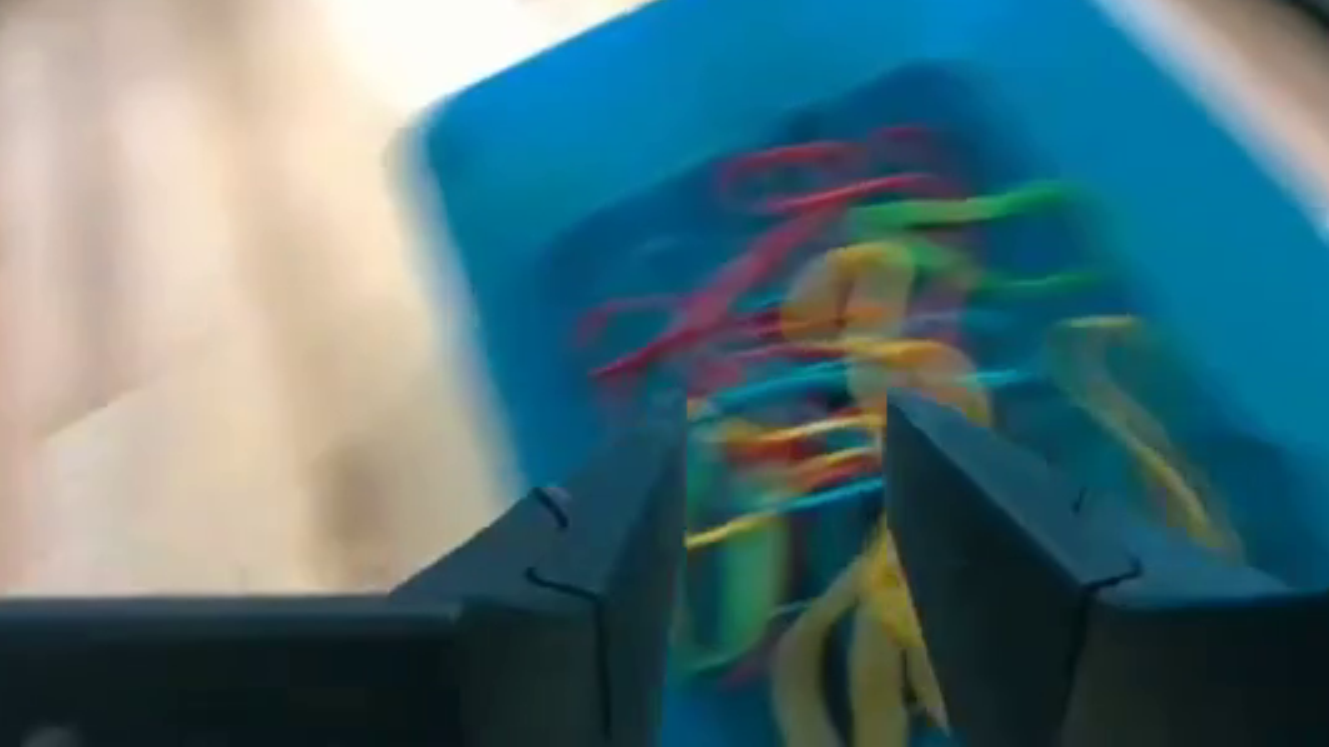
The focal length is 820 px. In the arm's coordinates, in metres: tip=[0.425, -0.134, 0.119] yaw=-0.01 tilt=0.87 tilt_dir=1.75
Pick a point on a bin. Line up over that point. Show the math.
Bin: at (1327, 348)
Going straight down, the gripper lands at: (855, 560)
Gap right in the image ≈ 0.114 m
Gap up in the image ≈ 0.042 m
Image right, in the arm's axes = (cos(yaw), sin(yaw)) = (cos(-0.01), sin(-0.01)) = (1.000, -0.010)
Image up, in the arm's axes = (-sin(yaw), cos(yaw)) = (0.010, 1.000)
Move = gap right × image right + gap up × image up = 0.114 × (1.000, -0.010) + 0.042 × (0.010, 1.000) = (0.114, 0.041) m
Target = tip + move = (0.425, -0.134) + (0.114, 0.041) = (0.539, -0.093) m
Distance to move = √(0.114² + 0.041²) = 0.121 m
Lined up already (within 0.02 m)? 0.121 ≥ 0.02, so no
